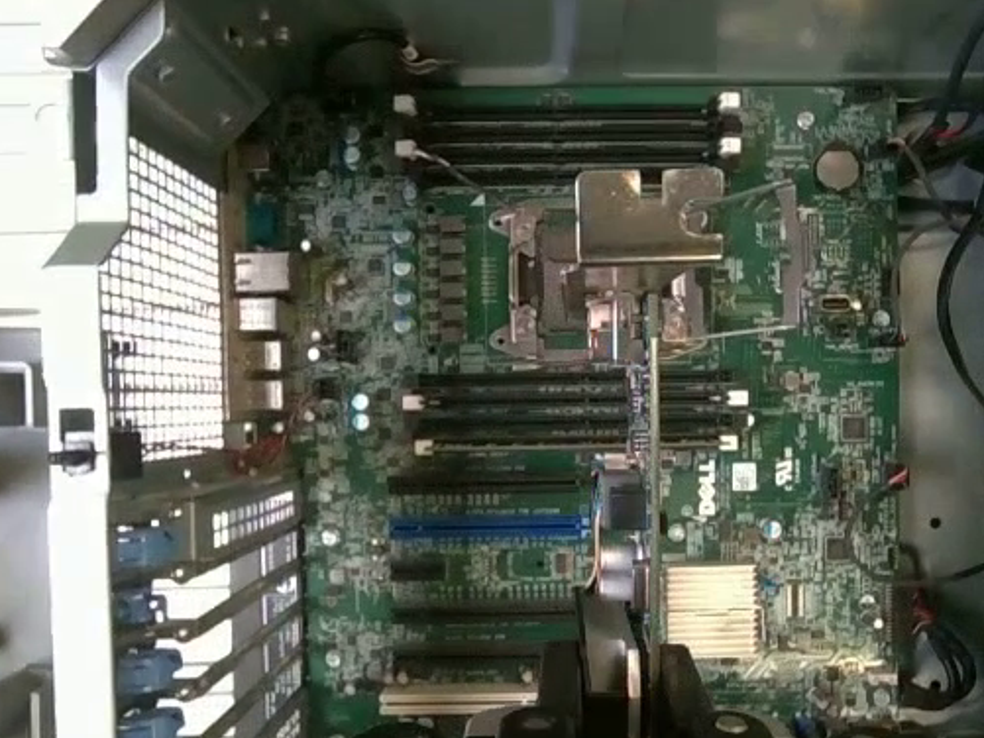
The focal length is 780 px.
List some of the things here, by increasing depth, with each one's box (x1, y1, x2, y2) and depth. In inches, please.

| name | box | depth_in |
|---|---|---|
| black memory slot | [414, 371, 625, 393] | 13.9 |
| black memory slot | [416, 118, 723, 147] | 14.0 |
| black memory slot | [414, 159, 678, 186] | 14.1 |
| black memory slot | [440, 139, 709, 167] | 14.1 |
| black memory slot | [424, 387, 627, 412] | 14.1 |
| black memory slot | [387, 469, 589, 497] | 14.2 |
| black memory slot | [416, 416, 629, 446] | 14.2 |
| black memory slot | [418, 398, 627, 430] | 14.2 |
| black memory slot | [393, 599, 574, 624] | 14.3 |
| blue expansion slot | [389, 514, 589, 542] | 14.3 |

